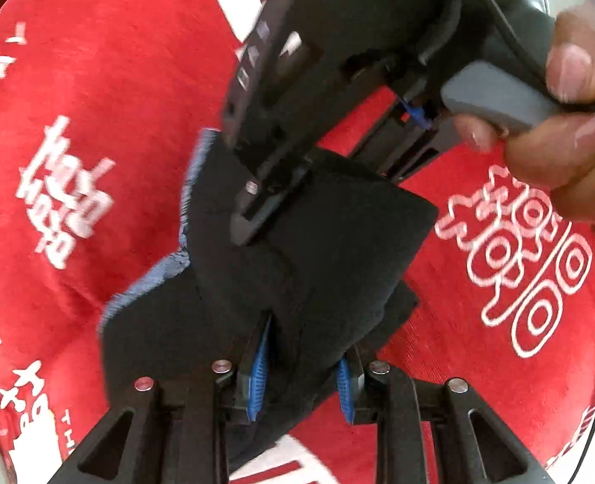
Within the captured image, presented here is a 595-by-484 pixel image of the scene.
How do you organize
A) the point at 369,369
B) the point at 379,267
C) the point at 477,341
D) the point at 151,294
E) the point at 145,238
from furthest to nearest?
1. the point at 145,238
2. the point at 151,294
3. the point at 477,341
4. the point at 379,267
5. the point at 369,369

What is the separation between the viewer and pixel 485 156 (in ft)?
0.837

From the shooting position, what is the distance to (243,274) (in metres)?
0.140

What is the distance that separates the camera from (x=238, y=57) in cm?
22.0

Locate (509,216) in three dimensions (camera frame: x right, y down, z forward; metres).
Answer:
(0.227, -0.030, 0.210)

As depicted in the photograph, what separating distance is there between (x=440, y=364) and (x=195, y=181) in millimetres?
234

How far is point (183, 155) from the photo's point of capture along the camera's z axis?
25.3 centimetres

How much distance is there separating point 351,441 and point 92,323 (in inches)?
16.13

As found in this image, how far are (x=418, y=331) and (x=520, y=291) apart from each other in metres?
0.112

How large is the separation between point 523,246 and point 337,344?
23.4 cm

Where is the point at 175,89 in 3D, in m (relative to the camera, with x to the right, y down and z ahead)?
(-0.125, -0.157, 0.211)

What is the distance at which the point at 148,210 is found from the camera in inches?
10.59

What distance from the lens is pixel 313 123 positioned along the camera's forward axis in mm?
71

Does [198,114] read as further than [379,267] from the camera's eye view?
Yes

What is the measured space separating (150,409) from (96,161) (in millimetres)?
264

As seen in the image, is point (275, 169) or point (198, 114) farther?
point (198, 114)

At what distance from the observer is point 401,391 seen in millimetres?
65

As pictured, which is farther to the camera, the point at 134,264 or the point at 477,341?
the point at 134,264

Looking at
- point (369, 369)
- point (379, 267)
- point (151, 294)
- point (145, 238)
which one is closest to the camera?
point (369, 369)

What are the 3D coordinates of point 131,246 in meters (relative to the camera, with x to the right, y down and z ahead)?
(-0.213, 0.004, 0.284)

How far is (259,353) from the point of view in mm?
91

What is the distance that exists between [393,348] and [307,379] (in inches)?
4.45

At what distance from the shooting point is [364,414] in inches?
2.67
